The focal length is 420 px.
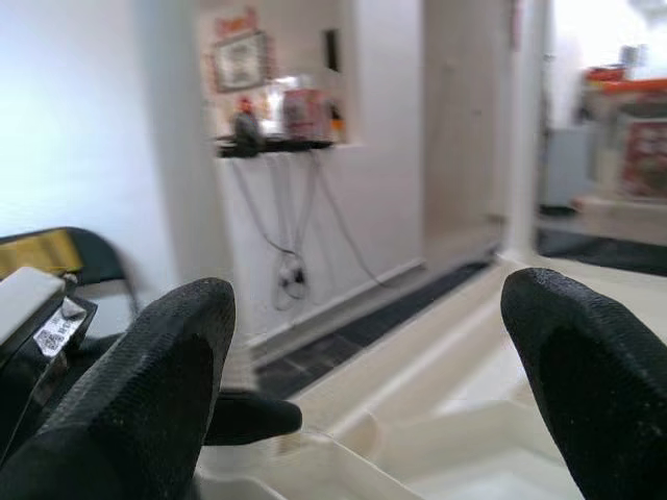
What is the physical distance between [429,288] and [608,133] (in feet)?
2.48

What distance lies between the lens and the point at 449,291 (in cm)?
55.0

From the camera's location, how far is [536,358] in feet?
0.28

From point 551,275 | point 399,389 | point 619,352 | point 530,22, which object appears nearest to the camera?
point 619,352

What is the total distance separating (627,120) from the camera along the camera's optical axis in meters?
0.95

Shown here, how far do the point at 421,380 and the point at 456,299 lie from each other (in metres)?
0.14

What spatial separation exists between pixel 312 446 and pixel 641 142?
1048 millimetres

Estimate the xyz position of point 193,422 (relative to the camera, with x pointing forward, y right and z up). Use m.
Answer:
(0.074, -0.025, -0.031)

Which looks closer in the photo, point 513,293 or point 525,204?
point 513,293

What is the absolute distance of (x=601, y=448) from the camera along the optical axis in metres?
0.07

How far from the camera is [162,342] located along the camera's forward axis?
0.07 m

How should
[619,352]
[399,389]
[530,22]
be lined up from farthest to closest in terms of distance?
1. [530,22]
2. [399,389]
3. [619,352]

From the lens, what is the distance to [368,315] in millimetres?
497

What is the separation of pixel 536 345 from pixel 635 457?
0.03m

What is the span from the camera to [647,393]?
0.198 feet

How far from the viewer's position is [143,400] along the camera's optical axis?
62 mm

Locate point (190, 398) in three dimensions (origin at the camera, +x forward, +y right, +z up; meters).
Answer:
(0.073, -0.025, -0.026)

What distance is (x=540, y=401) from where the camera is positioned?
0.09m

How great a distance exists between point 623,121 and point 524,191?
2.084 ft

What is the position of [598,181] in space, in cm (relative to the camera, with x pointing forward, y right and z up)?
(104.4, 64.9, 15.8)

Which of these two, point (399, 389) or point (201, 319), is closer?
point (201, 319)
